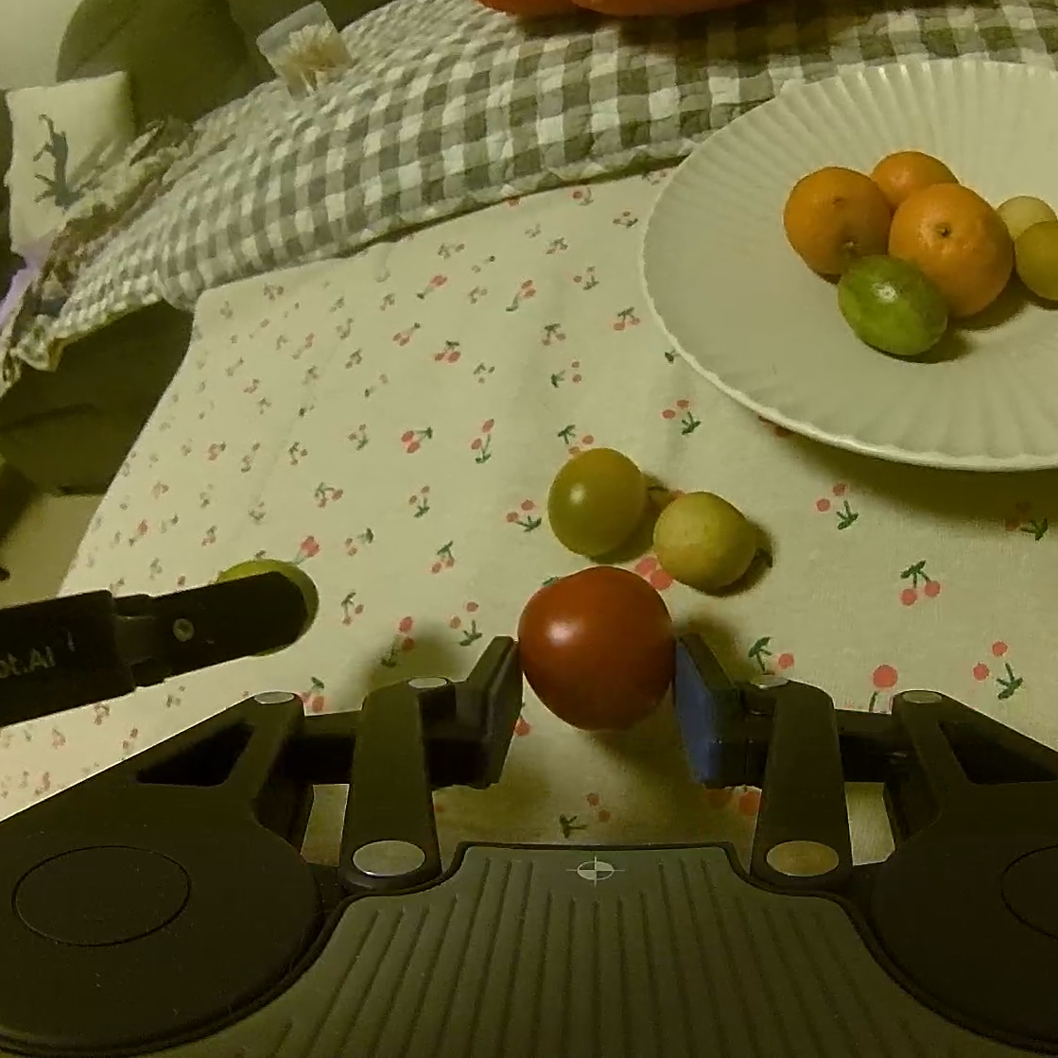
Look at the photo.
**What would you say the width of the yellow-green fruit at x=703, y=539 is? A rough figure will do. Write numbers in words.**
one inch

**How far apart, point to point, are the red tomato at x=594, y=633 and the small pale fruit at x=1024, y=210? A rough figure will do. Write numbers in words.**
eight inches

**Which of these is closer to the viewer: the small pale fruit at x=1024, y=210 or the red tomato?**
the red tomato

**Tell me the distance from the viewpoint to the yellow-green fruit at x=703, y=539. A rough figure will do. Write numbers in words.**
seven inches

